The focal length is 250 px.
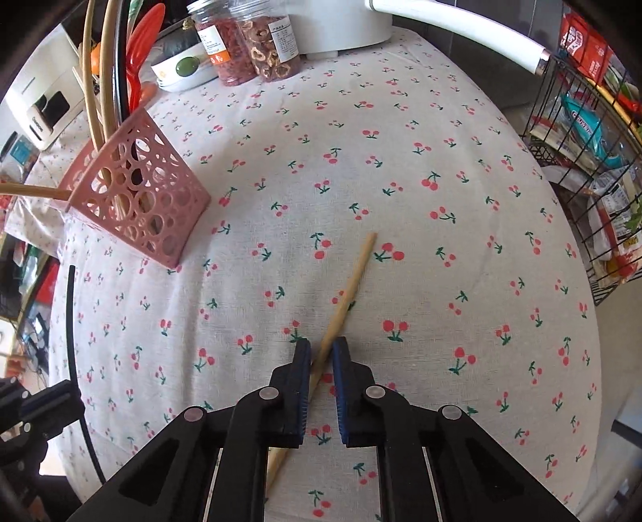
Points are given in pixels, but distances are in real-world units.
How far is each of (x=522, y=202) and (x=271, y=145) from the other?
207mm

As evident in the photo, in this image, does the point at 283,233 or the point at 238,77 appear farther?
the point at 238,77

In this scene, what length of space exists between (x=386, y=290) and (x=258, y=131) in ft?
0.59

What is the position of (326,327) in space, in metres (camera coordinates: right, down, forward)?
(0.002, 0.024, 0.132)

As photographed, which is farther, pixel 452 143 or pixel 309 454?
pixel 452 143

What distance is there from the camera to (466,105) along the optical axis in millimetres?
173

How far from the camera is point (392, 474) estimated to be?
0.04 m

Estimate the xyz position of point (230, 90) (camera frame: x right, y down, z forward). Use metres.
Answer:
(-0.120, -0.246, 0.230)

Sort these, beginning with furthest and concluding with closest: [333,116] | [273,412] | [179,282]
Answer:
[333,116] → [179,282] → [273,412]

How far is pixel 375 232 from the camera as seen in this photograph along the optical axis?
14.5 centimetres

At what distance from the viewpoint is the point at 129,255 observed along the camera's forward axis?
17.3cm

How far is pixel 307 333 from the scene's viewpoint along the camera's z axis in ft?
0.43

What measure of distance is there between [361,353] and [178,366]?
0.383 ft

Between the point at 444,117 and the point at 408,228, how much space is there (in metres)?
0.14

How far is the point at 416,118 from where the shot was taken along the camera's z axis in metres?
0.17

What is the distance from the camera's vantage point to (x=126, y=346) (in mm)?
146

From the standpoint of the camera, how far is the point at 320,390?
0.12 metres

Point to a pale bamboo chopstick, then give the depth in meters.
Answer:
(353, 281), 0.138 meters
